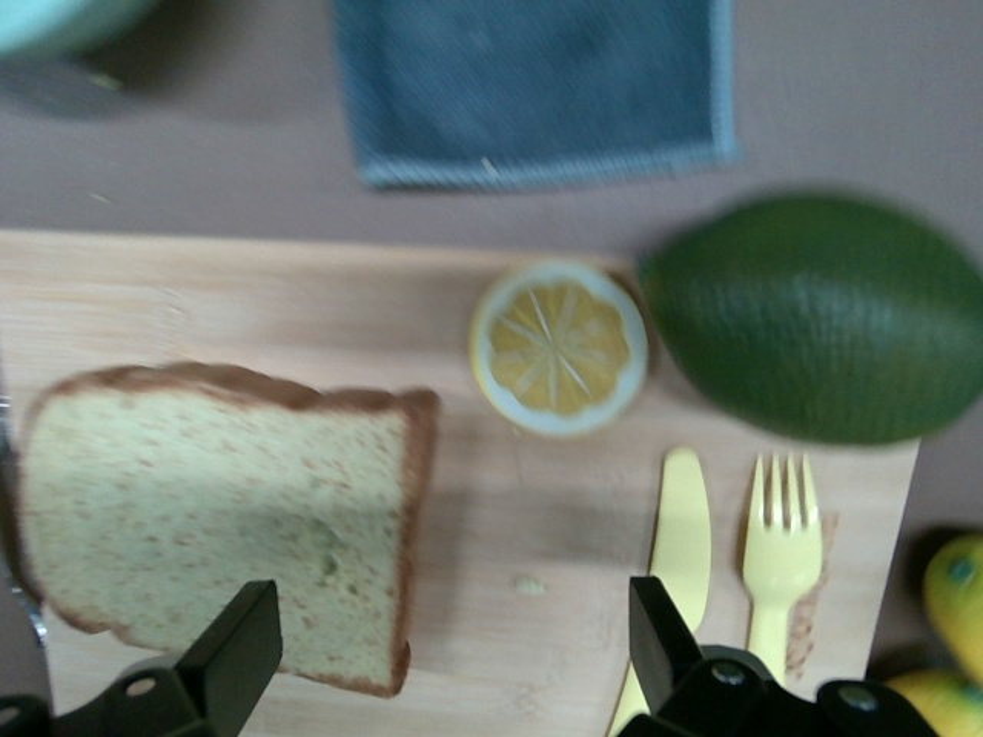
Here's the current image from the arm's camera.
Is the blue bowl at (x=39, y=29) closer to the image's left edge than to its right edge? Yes.
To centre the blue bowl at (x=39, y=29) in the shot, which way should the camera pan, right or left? Left.
